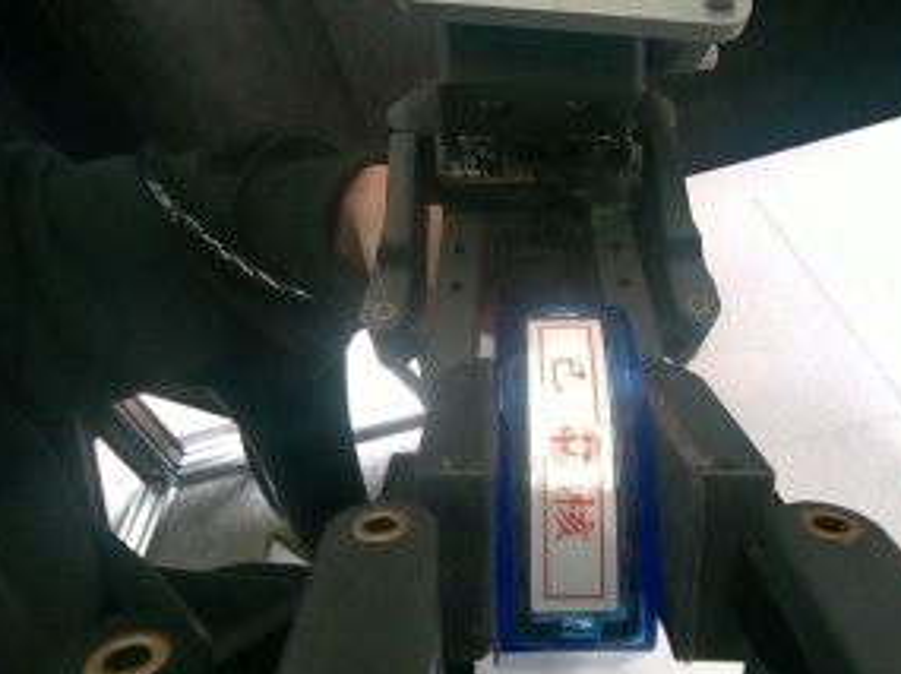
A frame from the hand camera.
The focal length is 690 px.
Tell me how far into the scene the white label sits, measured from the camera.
8.7 centimetres
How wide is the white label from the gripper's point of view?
1.0 centimetres
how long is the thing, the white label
3.9 centimetres
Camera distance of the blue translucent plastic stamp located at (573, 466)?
8.8 centimetres
